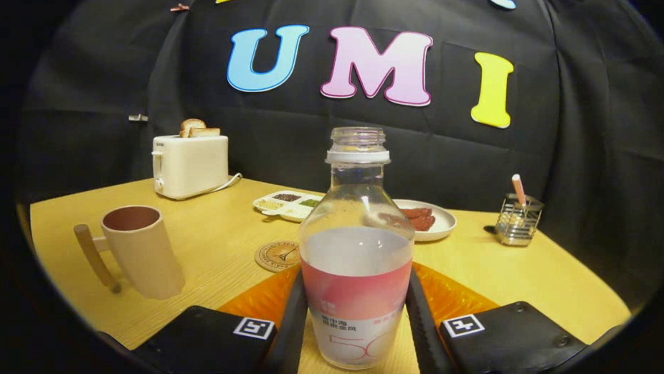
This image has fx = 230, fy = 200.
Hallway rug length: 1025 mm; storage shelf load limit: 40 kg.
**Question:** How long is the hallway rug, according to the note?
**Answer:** The hallway rug is 1025 mm long.

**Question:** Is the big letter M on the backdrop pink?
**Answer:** Yes, the letter M is pink.

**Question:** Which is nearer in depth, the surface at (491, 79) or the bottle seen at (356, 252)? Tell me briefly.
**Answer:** Closer: the bottle seen at (356, 252)

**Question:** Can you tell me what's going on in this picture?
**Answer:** A gripper holds a clear plastic bottle with a pink label over a wooden table set with a mug, a toaster, a coaster and plates of food, in front of a black cloth backdrop with colorful letters.

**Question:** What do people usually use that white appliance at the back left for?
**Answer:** It is a toaster, normally used for browning slices of bread.

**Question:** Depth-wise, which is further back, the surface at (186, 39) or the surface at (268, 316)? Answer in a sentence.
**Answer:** The surface at (186, 39) lies farther out.

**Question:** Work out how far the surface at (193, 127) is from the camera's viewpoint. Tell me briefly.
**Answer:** 21.3 inches from the camera.

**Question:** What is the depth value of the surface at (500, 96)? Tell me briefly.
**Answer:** Close to 22.4 inches.

